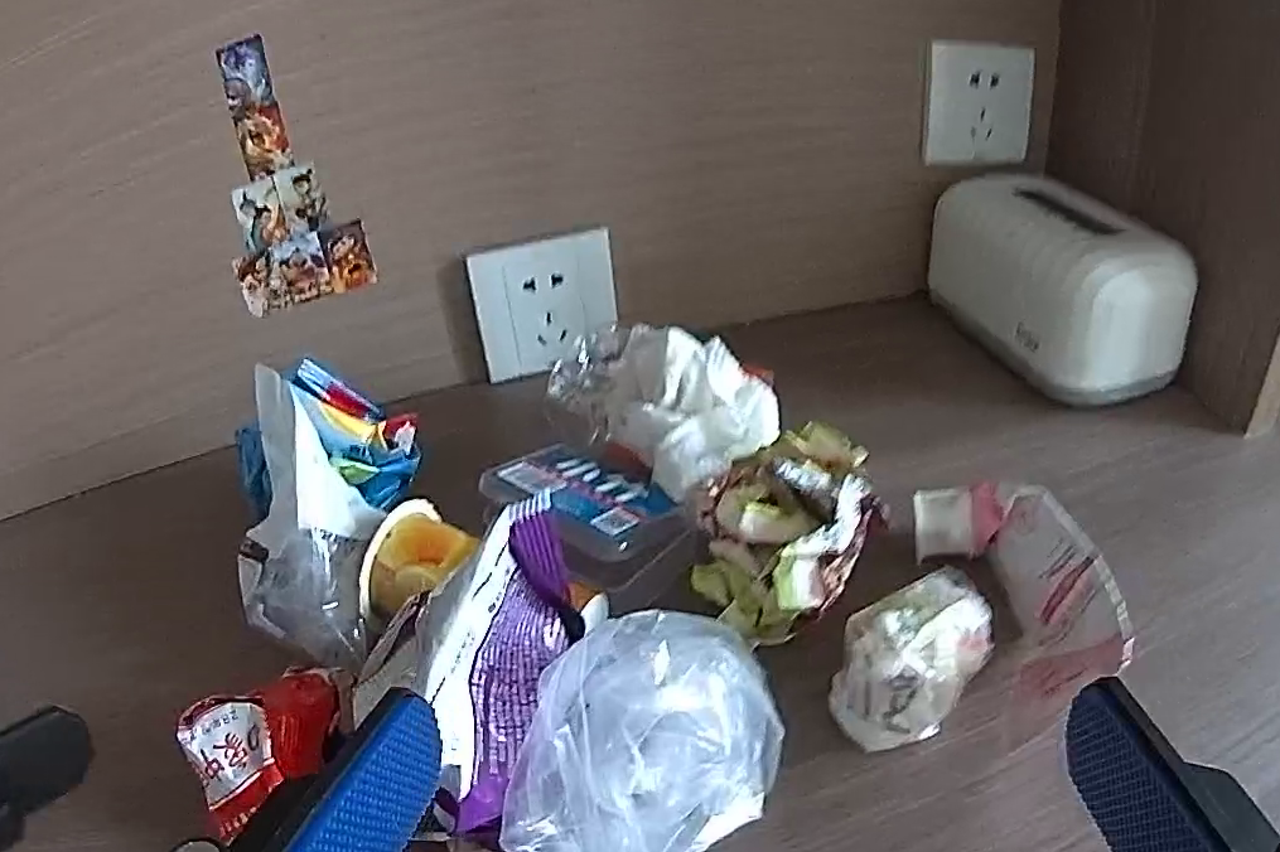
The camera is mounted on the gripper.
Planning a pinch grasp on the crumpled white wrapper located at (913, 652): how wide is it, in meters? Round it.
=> About 0.06 m
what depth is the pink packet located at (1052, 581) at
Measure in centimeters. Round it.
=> About 28 cm
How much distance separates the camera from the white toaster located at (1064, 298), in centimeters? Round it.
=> About 39 cm
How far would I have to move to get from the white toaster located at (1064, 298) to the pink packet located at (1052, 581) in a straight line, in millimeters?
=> About 182 mm
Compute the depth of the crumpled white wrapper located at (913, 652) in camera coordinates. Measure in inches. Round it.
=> About 9 in
